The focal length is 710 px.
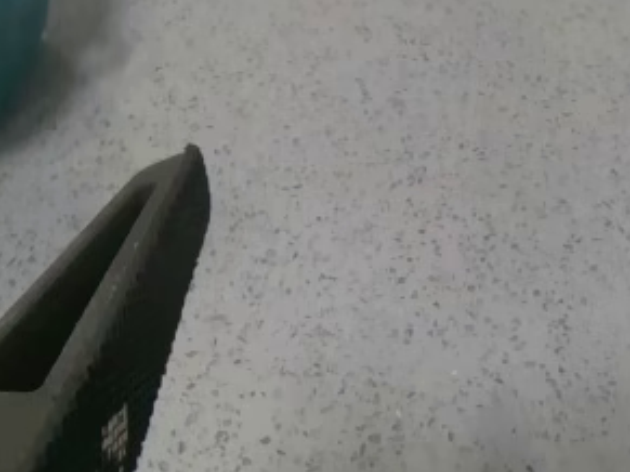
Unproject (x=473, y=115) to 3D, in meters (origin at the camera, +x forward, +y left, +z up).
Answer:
(0.371, -0.086, 0.065)

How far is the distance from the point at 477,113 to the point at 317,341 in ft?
0.54

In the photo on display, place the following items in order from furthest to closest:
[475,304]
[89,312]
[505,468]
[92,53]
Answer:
[92,53] → [475,304] → [505,468] → [89,312]

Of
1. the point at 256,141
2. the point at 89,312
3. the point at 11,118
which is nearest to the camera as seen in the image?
the point at 89,312

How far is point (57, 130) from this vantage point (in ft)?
1.26

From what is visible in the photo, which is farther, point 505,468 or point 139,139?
point 139,139

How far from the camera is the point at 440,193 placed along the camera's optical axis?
33.3 cm

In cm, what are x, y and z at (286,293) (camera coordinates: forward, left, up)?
(30.1, 1.1, -2.4)

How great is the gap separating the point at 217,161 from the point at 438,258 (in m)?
0.12

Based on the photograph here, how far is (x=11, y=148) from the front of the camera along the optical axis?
377 millimetres

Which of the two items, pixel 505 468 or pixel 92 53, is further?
pixel 92 53

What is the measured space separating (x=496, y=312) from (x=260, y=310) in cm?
9.7

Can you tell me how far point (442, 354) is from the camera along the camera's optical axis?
274mm

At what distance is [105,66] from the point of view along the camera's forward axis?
423mm

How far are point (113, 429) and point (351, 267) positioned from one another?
0.22 meters

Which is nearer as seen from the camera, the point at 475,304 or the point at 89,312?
the point at 89,312

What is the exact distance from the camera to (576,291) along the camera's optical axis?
289mm

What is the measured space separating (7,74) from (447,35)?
24.4 cm

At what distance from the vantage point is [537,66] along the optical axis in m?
0.40

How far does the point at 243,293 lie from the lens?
30.3cm

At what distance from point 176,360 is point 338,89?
0.18 meters

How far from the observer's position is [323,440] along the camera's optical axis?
0.835 feet

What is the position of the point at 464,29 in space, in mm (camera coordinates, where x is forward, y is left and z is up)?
(429, -94, 129)
